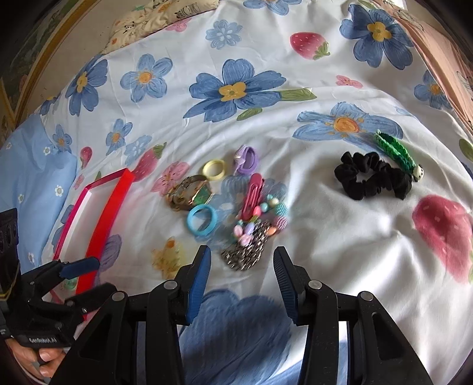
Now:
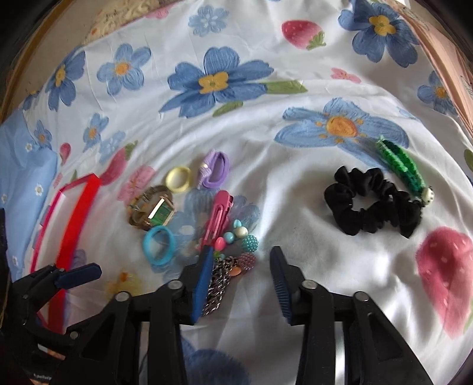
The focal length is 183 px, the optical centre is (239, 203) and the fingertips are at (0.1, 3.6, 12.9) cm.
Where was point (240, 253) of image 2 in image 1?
[274, 217]
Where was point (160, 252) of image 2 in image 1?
[202, 225]
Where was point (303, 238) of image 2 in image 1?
[321, 203]
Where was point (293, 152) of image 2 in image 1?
[308, 144]
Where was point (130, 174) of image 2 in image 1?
[162, 170]
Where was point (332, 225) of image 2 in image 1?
[343, 194]
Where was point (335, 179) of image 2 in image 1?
[341, 161]
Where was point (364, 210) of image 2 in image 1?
[365, 181]
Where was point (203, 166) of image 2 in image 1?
[237, 157]
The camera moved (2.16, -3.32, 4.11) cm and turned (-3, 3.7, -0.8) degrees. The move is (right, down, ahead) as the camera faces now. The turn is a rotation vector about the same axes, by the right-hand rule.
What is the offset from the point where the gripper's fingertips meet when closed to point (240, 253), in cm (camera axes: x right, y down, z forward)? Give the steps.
In image 1: (274, 217)
Lens distortion: small
Without the rotation = (274, 217) rotated by (3, -3.7, 0.8) degrees = (262, 208)
Disparity in y = 208 - 253 = -45 px
Pixels from centre = 208 - 203 = 5 px
Depth = (focal length * move down - pixels from centre * move ahead) / disparity = (183 * (-3.32) - 5 * 4.11) / (-45) = (-607.56 - 20.55) / (-45) = -628.11 / (-45) = 14.0 cm
Right of the camera = (x - centre x) * depth / focal length = (240 - 239) * 14.0 / 183 = 0.1 cm
Down from the camera = (y - centre y) * depth / focal length = (253 - 203) * 14.0 / 183 = 3.8 cm
Offset = (right, down, depth) - fingertips = (0.1, 3.8, 14.0) - (0.1, 3.6, 12.9) = (0.0, 0.2, 1.1) cm
Between the fingers? maybe
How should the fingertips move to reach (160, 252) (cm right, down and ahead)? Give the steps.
In image 1: (202, 225)
Lens distortion: too large to triangulate
Depth: about 15.9 cm
Right of the camera: about -7.7 cm
Down from the camera: about 4.8 cm
Offset = (right, down, depth) - fingertips = (-7.7, 4.8, 15.9) - (0.1, 3.6, 12.9) = (-7.8, 1.2, 3.0) cm
Between the fingers? no
